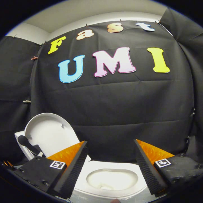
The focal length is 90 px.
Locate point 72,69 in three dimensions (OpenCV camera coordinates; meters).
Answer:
(-0.292, -0.364, 0.815)

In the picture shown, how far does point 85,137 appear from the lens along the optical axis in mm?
787

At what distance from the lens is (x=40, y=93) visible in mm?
946

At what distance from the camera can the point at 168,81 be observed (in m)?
0.59

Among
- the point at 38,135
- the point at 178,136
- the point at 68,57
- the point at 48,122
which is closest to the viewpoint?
the point at 38,135

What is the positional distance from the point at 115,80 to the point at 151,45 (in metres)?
0.56

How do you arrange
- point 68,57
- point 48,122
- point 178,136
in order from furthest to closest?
point 68,57, point 178,136, point 48,122

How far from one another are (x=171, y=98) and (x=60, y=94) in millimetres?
1026

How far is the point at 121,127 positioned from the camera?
70.2cm

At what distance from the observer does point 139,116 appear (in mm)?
663

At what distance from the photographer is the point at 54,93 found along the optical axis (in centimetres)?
87.6

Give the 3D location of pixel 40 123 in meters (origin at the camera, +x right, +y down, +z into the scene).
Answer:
(-0.309, 0.122, 0.367)

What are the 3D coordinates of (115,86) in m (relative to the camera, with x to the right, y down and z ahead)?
(0.114, -0.138, 0.706)

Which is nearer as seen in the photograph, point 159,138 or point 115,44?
point 159,138

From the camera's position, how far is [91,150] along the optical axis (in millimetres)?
777

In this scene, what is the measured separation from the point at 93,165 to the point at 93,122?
41.6 cm

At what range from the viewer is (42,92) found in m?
0.94

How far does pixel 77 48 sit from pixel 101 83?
0.58 meters

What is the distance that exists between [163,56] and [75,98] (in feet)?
3.06

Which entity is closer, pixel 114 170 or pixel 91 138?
pixel 114 170

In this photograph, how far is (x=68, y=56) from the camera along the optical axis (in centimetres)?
83.7

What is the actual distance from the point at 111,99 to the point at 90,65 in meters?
0.40

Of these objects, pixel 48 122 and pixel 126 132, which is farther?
pixel 126 132
